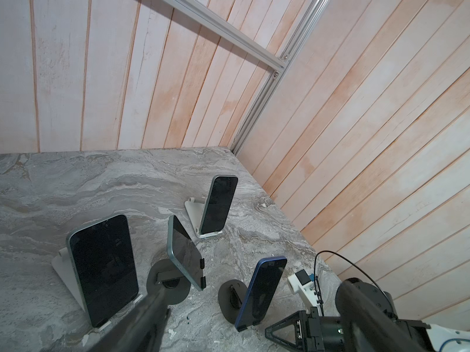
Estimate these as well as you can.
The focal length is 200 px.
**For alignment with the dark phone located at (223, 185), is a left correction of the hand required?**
Yep.

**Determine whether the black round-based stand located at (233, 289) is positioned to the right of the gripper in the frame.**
Nope.

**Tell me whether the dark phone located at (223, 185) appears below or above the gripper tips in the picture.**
Above.

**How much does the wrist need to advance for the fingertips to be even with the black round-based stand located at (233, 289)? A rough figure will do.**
About 24 centimeters.

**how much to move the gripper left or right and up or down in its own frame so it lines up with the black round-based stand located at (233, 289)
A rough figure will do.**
Left by 4 centimeters and down by 31 centimeters.

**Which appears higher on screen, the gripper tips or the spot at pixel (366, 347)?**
The gripper tips.

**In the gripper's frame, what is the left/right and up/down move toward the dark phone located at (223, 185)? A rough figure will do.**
Left by 6 centimeters and down by 13 centimeters.

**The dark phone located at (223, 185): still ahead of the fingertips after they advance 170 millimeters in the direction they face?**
Yep.

